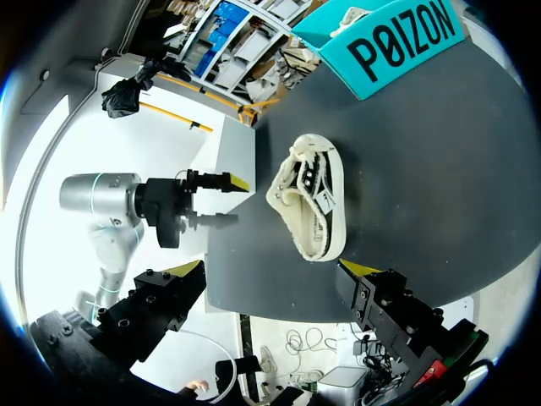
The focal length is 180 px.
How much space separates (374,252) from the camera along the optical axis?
23.6 cm

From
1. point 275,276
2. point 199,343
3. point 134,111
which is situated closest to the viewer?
point 275,276

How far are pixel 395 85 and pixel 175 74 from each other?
214.0 cm

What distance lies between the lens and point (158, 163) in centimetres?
143.1

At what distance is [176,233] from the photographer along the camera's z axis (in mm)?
229

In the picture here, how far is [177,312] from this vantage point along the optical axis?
67 mm

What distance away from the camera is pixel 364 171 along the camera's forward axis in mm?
285

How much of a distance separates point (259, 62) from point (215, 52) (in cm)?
74.9

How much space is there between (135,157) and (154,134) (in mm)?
352

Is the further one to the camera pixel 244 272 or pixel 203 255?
pixel 203 255

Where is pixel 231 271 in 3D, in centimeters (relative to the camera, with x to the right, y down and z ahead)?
(-13.5, 23.4, 55.6)

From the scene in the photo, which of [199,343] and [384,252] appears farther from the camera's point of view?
[199,343]

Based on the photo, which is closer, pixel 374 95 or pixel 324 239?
pixel 324 239

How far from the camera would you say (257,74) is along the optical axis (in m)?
2.034

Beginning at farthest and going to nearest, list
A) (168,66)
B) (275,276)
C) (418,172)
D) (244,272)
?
(168,66) → (244,272) → (275,276) → (418,172)

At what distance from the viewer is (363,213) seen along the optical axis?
0.270m

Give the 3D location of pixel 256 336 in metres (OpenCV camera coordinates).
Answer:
(-0.147, 1.322, 1.382)

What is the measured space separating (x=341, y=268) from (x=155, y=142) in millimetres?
1932

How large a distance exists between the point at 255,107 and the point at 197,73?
38.95 inches

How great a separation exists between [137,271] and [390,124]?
162.7cm

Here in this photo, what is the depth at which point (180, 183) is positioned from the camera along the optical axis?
0.873 feet

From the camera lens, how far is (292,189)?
0.971ft

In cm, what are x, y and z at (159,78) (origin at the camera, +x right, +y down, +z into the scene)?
(-147.5, -161.5, 158.3)
